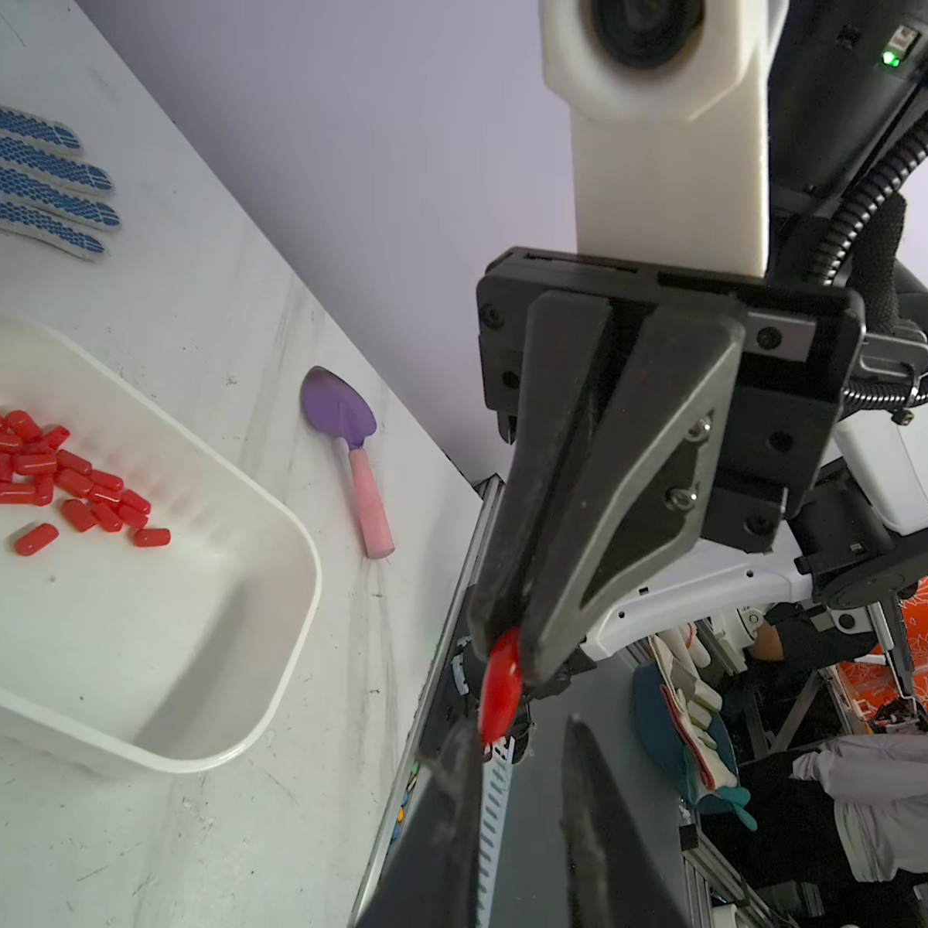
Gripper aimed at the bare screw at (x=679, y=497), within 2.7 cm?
No.
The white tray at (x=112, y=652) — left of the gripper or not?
Yes.
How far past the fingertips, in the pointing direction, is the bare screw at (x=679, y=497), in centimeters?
Measured along the approach axis, the fingertips are short of the bare screw at (x=679, y=497) by 5.7 cm.
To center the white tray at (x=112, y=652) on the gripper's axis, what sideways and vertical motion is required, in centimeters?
To center the white tray at (x=112, y=652) on the tool axis, the gripper moves 24.1 cm to the left and 14.2 cm down.
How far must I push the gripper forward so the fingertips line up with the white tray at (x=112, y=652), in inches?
The white tray at (x=112, y=652) lies ahead of the gripper tips, along the gripper axis, by 6.3 in.
